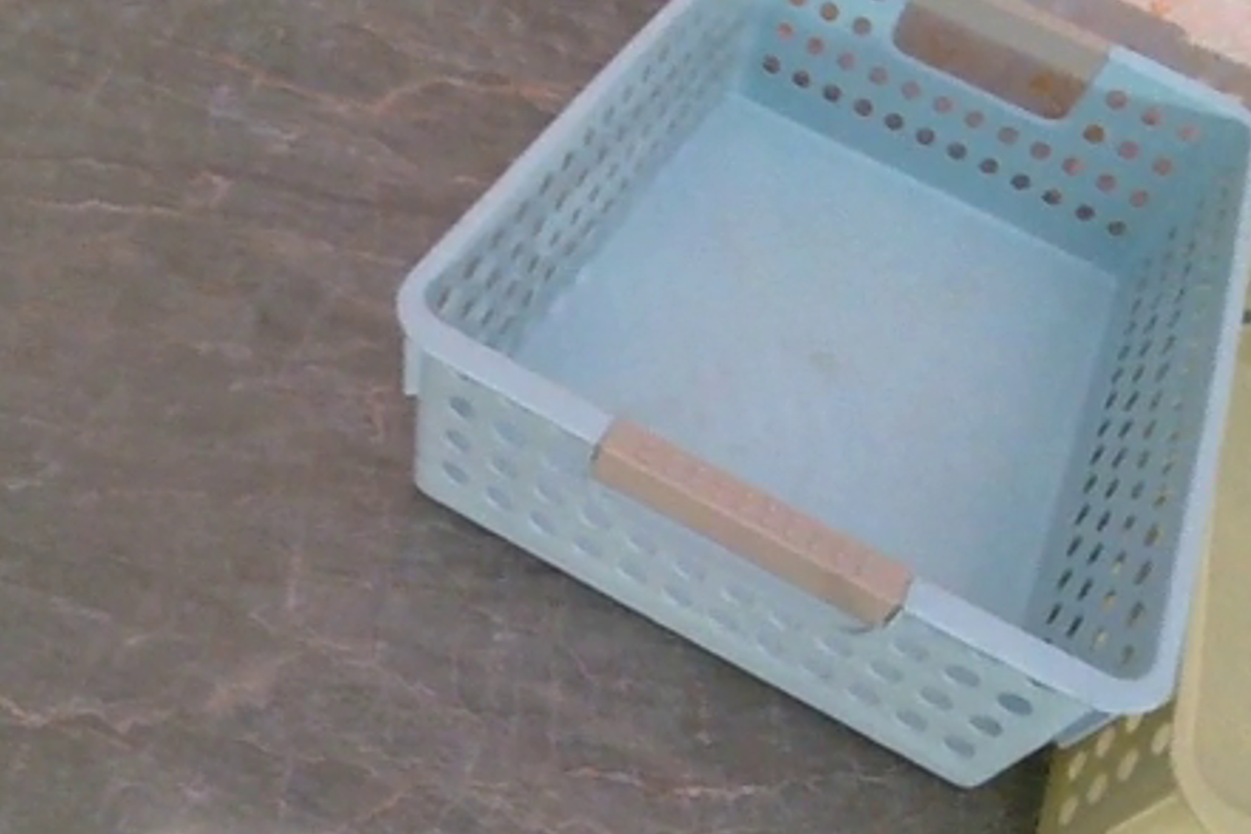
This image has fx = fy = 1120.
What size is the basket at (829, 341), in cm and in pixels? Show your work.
Real size ≈ 21.0 cm
Edges: (530, 147), (1206, 501)
Apparent size = sqrt((1206 - 530)^2 + (501 - 147)^2) = 763 px
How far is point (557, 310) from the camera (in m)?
0.399
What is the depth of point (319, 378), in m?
0.365
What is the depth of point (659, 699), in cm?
32.5
